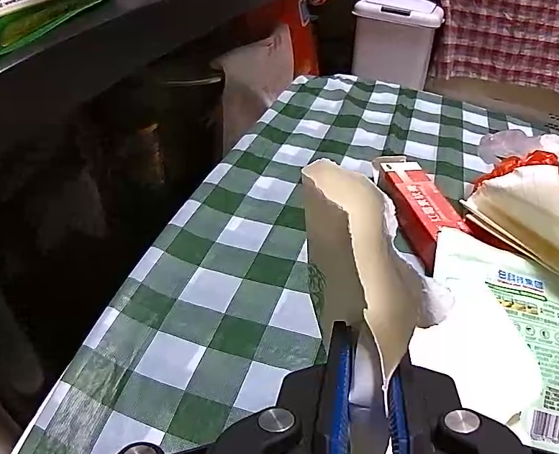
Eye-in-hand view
> What is the distance between the camera and the spot at pixel (32, 21) (cm)? Return JSON.
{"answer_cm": 20.6}
> Has the spot at pixel (357, 244) got more than 20 cm of space between it and the camera? Return JSON.
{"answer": false}
> Tell me which of the spot at pixel (168, 450) and the spot at pixel (143, 171) sits nearer to the lens. Return JSON.
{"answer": "spot at pixel (168, 450)"}
> which is deeper the spot at pixel (174, 437) or the spot at pixel (201, 116)
Return JSON.
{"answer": "spot at pixel (201, 116)"}
> 100 cm — is the spot at pixel (191, 161) closer than that to the camera? Return JSON.
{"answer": true}
> Distance, the spot at pixel (32, 21) to the spot at pixel (191, 161) (cm)? Return JSON.
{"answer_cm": 41.2}
